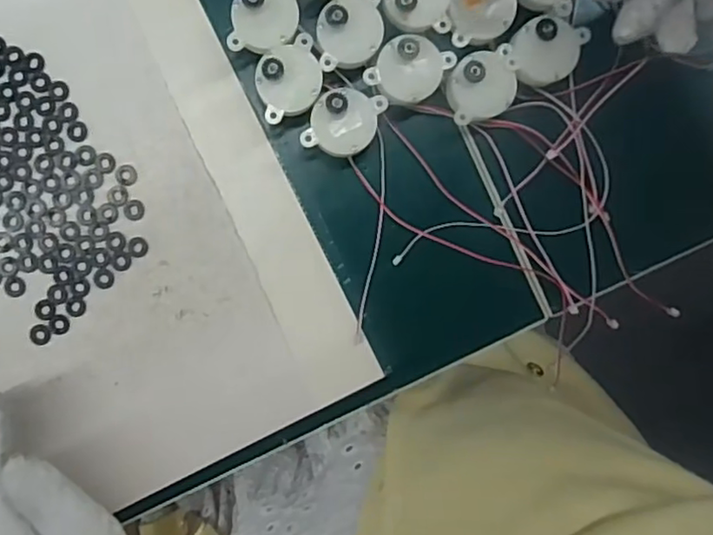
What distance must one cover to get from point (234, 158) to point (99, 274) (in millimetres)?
93

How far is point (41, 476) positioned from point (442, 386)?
208 mm

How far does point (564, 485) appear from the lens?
25.4 cm

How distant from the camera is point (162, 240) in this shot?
0.317 m

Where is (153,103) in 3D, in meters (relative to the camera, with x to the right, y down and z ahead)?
(-0.105, -0.084, 0.310)

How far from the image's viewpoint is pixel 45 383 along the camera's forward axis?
316 mm

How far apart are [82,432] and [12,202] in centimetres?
12.4

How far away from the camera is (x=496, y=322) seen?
34.5cm

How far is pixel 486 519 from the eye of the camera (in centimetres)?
24.9

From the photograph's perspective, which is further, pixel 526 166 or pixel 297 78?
pixel 526 166

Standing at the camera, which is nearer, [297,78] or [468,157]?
[297,78]

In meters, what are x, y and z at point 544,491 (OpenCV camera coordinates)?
(0.073, 0.087, 0.253)

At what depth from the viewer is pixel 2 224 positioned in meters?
0.306

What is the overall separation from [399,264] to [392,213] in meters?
0.027

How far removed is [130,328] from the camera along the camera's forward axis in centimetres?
31.8

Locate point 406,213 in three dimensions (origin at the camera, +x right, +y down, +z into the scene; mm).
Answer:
(26, -29, 327)

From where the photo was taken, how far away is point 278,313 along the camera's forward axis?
326 millimetres

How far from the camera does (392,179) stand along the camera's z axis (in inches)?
12.87

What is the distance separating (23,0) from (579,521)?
1.127 feet

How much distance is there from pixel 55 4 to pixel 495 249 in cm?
26.1
